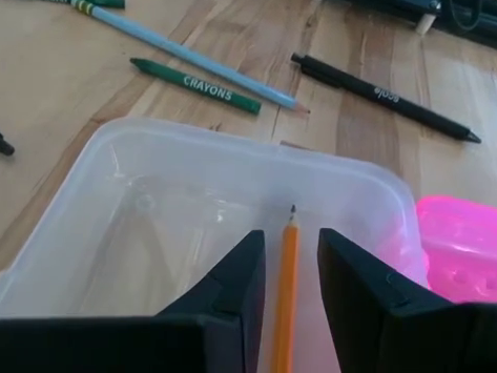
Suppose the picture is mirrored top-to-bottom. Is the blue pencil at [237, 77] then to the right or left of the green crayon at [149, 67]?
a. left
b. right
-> b. right
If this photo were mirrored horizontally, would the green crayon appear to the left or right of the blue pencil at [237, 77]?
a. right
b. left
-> a. right
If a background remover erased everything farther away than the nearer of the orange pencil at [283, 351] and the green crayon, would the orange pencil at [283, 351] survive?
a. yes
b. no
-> a. yes
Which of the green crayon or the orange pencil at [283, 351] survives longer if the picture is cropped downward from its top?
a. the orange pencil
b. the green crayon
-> a. the orange pencil
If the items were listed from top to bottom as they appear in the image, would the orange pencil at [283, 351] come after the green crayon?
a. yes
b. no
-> a. yes
